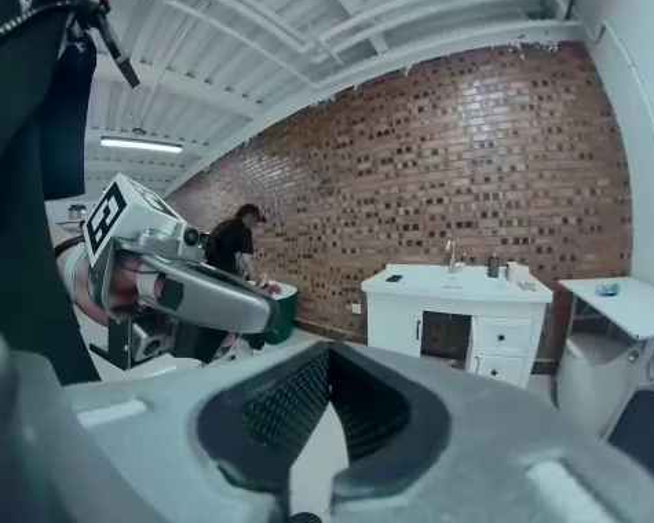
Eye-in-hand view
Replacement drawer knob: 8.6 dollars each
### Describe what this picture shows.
A wide-angle view past a gripper's dark jaws shows a room with a patterned wall, a white vanity with a faucet, and a person in dark clothes at the left near another gripper-like device.

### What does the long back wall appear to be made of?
Brick

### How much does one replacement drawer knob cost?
One replacement drawer knob costs 8.6 dollars.

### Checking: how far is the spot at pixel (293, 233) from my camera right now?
218 cm

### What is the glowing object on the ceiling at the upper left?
A tube light fixture

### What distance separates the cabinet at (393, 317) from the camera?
121 cm

